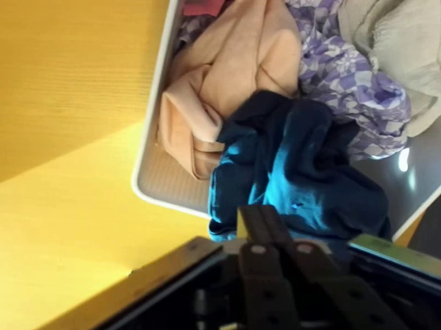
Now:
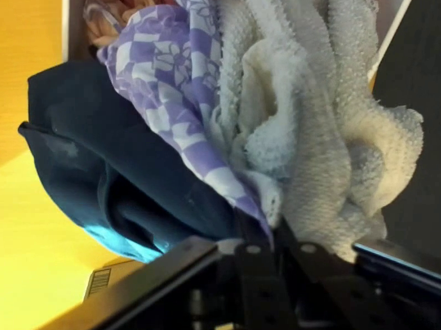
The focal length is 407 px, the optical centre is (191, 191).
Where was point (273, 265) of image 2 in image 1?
on the gripper
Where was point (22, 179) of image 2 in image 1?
[74, 175]
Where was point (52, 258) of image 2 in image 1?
[92, 254]
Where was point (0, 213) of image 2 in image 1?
[46, 205]
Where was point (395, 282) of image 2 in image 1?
on the gripper
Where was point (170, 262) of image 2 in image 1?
on the gripper
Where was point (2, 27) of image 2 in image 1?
[77, 20]
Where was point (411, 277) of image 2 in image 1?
on the gripper
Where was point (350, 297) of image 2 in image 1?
on the gripper
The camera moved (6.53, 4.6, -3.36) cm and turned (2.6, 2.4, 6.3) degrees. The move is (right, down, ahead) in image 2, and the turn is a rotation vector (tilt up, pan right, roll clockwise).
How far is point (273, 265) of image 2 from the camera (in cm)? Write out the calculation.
In image 1: it moves with the camera, so can't triangulate
Depth by eye ≈ 11.8 cm
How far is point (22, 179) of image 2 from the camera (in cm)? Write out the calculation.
In image 1: (74, 175)
Lens distortion: small
Corrected for the turn = (74, 175) rotated by (-2.6, -2.4, -6.3) degrees = (55, 207)
Parallax in x = 55 − 22 = 33 px
Pixels from centre = 55 − 191 = -136 px
Depth = (focal length × move right − pixels from centre × move ahead) ÷ parallax = (407 × 6.53 − (-136) × (-3.36)) ÷ 33 = (2657.71 − 456.96) ÷ 33 = 2200.75 ÷ 33 = 66.7 cm
